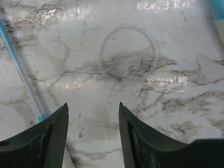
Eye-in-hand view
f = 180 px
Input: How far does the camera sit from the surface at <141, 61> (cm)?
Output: It's about 20.7 centimetres away.
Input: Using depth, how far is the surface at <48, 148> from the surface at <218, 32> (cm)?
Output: I get 19.0 centimetres.
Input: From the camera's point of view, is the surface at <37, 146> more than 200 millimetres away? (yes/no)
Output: no
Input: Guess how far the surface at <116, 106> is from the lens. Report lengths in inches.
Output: 8.9 inches or so.
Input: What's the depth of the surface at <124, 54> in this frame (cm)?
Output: Its depth is about 20.6 centimetres.
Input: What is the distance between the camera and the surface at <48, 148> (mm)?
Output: Looks like 90 millimetres.
